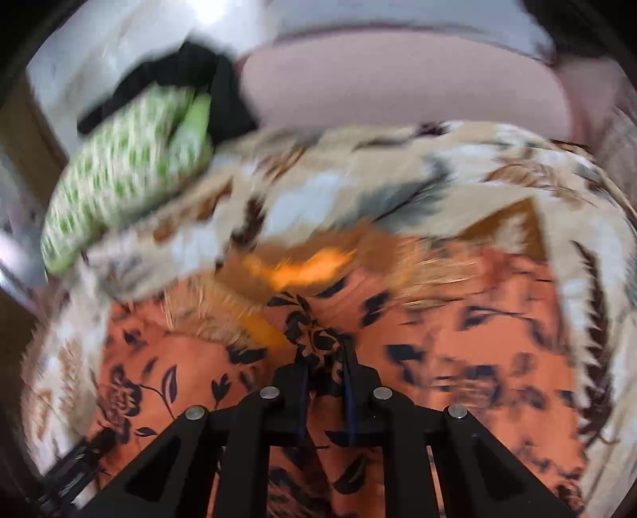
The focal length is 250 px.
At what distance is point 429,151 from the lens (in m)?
0.271

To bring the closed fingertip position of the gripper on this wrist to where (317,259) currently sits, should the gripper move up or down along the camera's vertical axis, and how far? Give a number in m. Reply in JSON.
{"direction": "up", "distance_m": 0.054}

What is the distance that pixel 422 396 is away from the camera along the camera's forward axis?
0.130 metres

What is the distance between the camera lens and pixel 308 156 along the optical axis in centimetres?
30.6

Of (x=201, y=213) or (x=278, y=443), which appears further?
(x=201, y=213)

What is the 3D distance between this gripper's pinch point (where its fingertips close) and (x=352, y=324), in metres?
0.043

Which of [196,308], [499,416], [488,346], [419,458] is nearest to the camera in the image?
[419,458]

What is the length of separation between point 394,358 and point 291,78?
0.408 meters

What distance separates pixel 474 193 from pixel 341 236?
164 millimetres

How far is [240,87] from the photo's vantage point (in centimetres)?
30.0

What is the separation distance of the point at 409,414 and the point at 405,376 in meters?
0.083

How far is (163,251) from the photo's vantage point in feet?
0.874

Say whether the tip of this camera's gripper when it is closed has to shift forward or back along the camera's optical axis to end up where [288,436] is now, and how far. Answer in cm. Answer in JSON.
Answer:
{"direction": "back", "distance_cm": 6.6}

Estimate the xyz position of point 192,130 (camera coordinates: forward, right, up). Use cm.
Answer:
(30.5, -21.4, 24.8)

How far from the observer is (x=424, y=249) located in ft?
0.640

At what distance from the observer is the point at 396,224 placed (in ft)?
0.715

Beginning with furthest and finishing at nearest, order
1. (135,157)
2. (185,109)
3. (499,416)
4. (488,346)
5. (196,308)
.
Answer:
(185,109) > (135,157) > (196,308) > (488,346) > (499,416)

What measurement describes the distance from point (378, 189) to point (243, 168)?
8.38 inches

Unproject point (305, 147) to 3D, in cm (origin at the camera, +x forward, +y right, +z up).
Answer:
(32.0, -2.6, 19.5)

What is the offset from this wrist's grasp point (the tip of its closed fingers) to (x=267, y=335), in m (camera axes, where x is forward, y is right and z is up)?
(0.043, -0.042, -0.003)

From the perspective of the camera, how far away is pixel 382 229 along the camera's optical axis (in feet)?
0.704

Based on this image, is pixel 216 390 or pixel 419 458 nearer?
pixel 419 458

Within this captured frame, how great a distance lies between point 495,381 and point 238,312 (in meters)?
0.200

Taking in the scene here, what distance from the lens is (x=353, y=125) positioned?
1.073ft

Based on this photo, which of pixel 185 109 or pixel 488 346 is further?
pixel 185 109

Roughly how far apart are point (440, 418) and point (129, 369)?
0.234 meters

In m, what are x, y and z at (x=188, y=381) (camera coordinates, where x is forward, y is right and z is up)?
(0.156, -0.103, -0.077)
